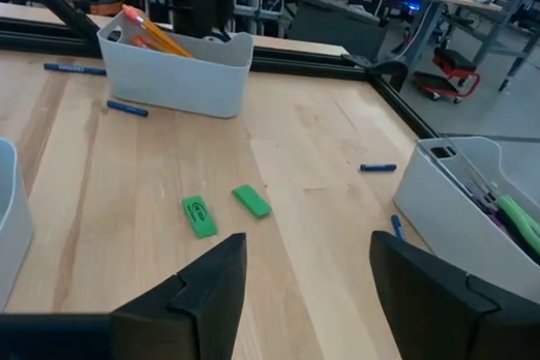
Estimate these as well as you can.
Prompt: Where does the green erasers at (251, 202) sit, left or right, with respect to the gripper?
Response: My answer: left.

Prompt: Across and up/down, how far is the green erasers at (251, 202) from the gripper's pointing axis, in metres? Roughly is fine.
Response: You'd move 0.04 metres to the left and 0.09 metres down.

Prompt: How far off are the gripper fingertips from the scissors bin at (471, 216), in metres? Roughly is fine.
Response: 0.28 metres, roughly.

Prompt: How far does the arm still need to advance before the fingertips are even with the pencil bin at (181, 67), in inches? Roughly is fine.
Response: I'd say 14 inches.

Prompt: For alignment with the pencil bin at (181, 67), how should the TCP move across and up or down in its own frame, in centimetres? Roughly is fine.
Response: The in-plane displacement from the gripper axis to the pencil bin at (181, 67) amounts to 13 centimetres to the left and 5 centimetres up.

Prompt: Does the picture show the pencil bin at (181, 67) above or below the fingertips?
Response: The pencil bin at (181, 67) appears above the fingertips in the picture.

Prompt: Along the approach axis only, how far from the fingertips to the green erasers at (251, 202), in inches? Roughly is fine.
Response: Something like 9 inches.

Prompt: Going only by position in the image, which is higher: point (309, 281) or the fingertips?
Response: In the image, the fingertips appear higher than point (309, 281).

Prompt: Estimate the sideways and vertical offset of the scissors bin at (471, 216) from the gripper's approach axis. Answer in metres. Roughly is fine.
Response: The alignment correction needed for the scissors bin at (471, 216) in gripper coordinates is 0.18 metres to the right and 0.08 metres down.

